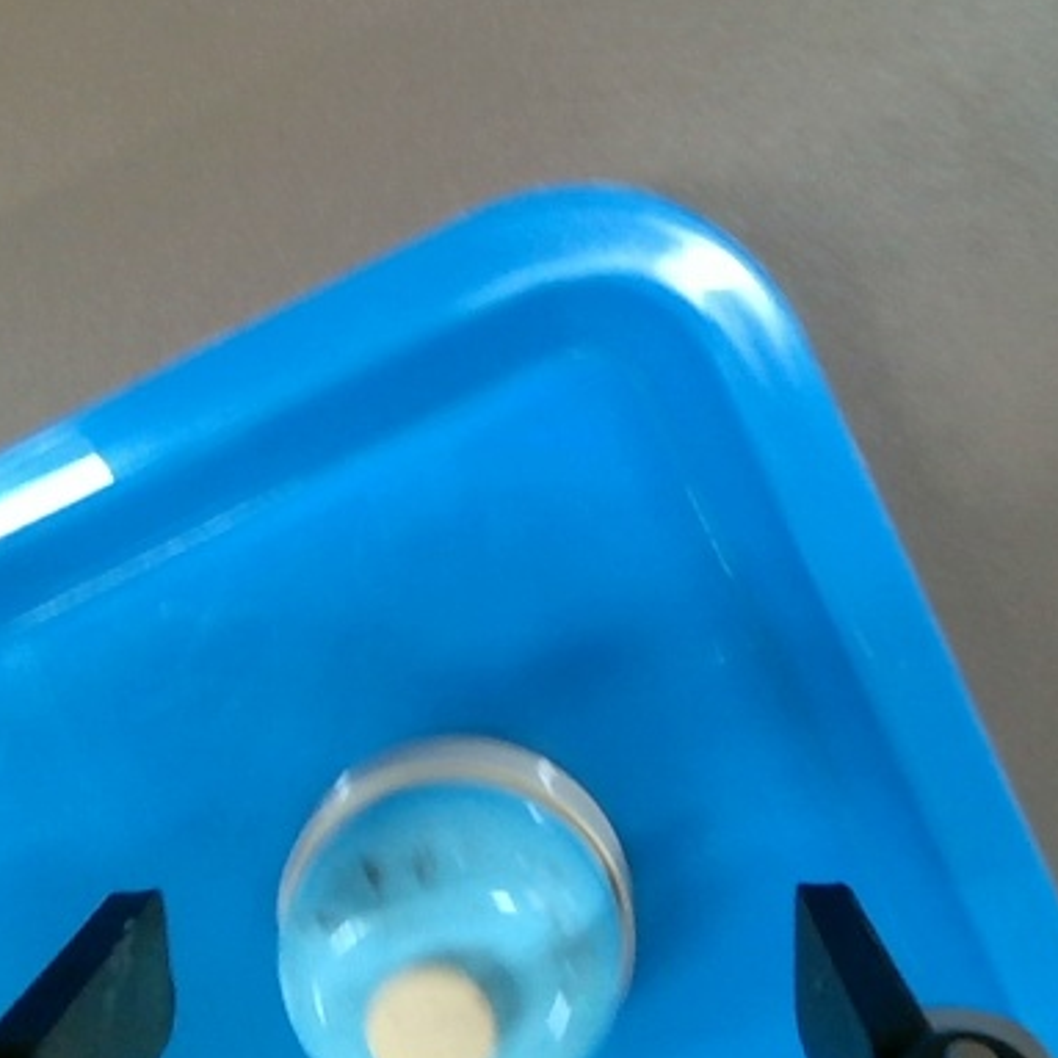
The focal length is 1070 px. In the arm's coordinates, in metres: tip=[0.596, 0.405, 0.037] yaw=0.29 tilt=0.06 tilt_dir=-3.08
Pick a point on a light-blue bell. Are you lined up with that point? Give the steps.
Light-blue bell: at (457, 929)
Going straight down, the gripper lands at: (483, 891)
Gap right in the picture ≈ -0.004 m
Gap up in the picture ≈ -0.005 m
Picture right, in the arm's axes = (cos(yaw), sin(yaw)) = (cos(0.29), sin(0.29)) = (0.958, 0.286)
Picture up, in the arm's axes = (-sin(yaw), cos(yaw)) = (-0.286, 0.958)
Move = gap right * picture right + gap up * picture up = -0.004 * (0.958, 0.286) + (-0.005) * (-0.286, 0.958) = (-0.002, -0.006) m
New position = tip + move = (0.596, 0.405) + (-0.002, -0.006) = (0.594, 0.399) m
Length of the move = sqrt((-0.002)^2 + (-0.006)^2) = 0.006 m
Lined up (within 0.02 m)? 0.006 < 0.02, so yes
